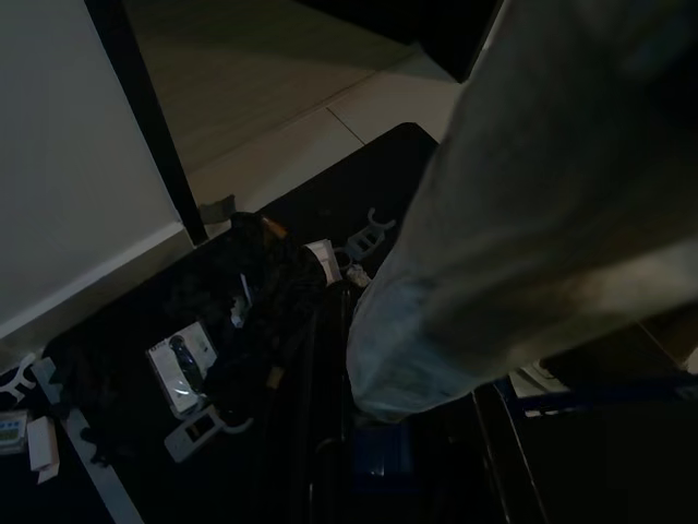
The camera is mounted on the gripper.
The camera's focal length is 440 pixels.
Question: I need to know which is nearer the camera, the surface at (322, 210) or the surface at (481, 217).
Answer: Closer: the surface at (481, 217)

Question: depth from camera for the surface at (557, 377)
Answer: The camera is 80.0 cm from the surface at (557, 377).

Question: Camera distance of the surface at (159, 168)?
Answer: It's 67.2 cm away.

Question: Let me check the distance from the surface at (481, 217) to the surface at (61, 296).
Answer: Estimated: 86.7 cm.

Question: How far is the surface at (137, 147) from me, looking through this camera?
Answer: About 60.7 cm from the camera.

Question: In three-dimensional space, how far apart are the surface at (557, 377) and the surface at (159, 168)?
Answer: Around 77.1 cm.

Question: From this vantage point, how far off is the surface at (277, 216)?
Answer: Somewhere near 92.4 cm.

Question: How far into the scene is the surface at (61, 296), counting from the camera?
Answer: I'd say 74.9 cm.

